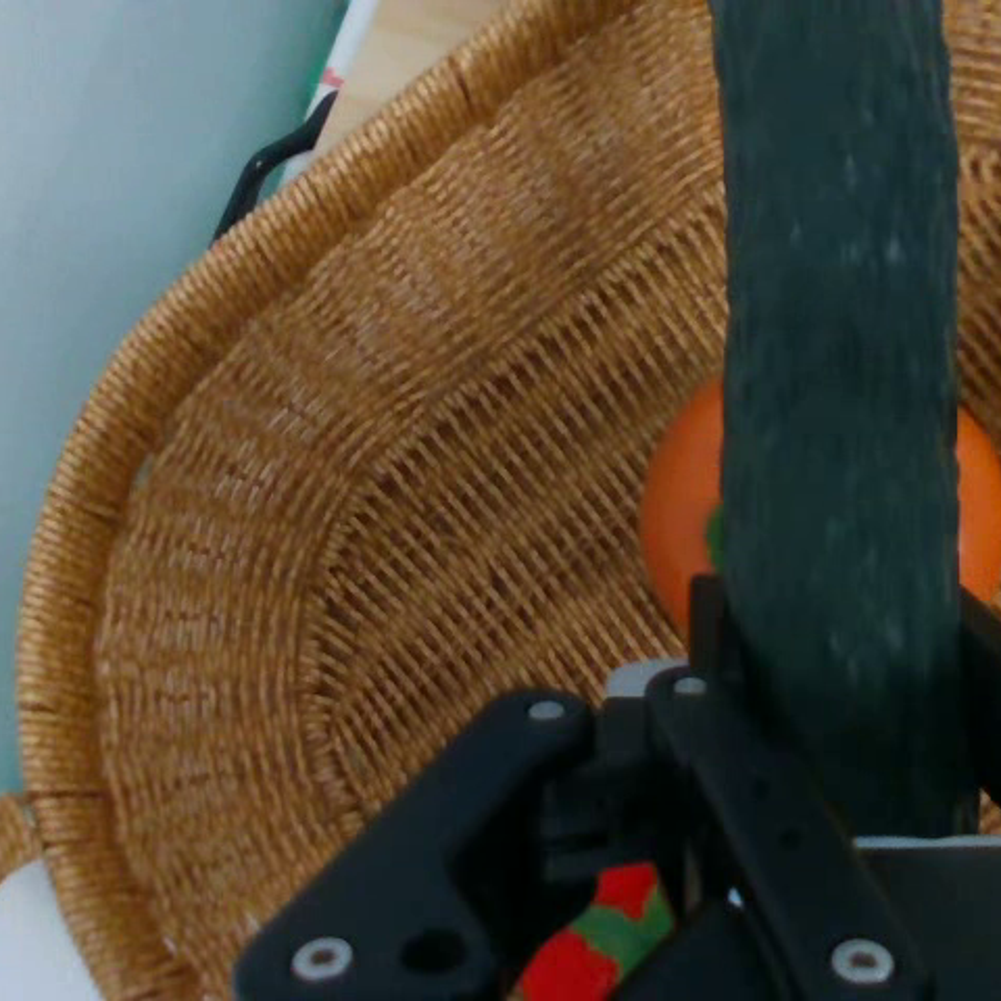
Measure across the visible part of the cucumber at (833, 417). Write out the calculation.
Real size ≈ 2.9 cm
Edge pixels: (726, 421), (953, 414)
Apparent size = √((953 - 726)² + (421 - 414)²) = 227 px
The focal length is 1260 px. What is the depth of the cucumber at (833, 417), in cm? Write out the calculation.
Distance from the camera = focal length × real size / apparent size = 1260 × 2.9 / 227 = 16.1 cm
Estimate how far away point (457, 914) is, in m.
0.109
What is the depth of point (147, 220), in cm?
40.7
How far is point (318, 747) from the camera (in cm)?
35.0
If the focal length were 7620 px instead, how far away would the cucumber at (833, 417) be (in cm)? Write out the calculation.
Distance from the camera = focal length × real size / apparent size = 7620 × 2.9 / 227 = 97.3 cm
